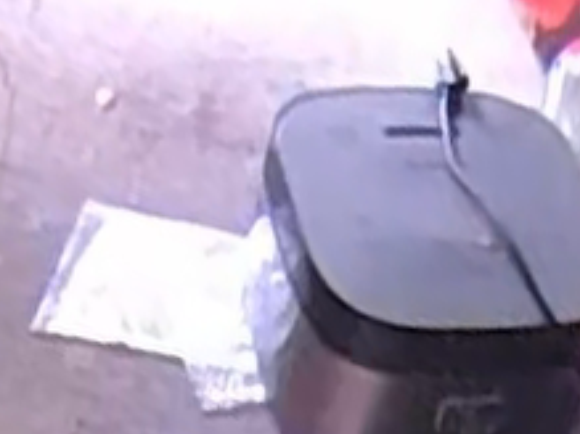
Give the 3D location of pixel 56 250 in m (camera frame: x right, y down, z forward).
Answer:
(-0.203, 0.029, 1.468)

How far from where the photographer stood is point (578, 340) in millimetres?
1214

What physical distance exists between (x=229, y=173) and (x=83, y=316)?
245 millimetres

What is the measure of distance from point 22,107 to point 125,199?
0.474 ft

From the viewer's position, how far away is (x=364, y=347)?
3.991ft

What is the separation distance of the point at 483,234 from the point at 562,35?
57.1 cm

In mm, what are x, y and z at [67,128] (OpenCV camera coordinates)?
(-214, -85, 1627)

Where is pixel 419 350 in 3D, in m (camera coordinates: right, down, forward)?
(0.093, 0.096, 1.201)

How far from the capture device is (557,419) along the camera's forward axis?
1.249 meters

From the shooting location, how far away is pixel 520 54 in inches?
68.77

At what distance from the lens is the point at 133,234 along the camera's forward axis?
1519 millimetres

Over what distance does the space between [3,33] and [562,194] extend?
24.07 inches

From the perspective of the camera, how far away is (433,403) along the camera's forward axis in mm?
1236

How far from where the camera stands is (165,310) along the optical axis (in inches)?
56.90

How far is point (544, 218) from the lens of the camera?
1356 millimetres

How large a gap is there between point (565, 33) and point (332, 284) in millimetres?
650

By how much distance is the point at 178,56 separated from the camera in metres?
1.722
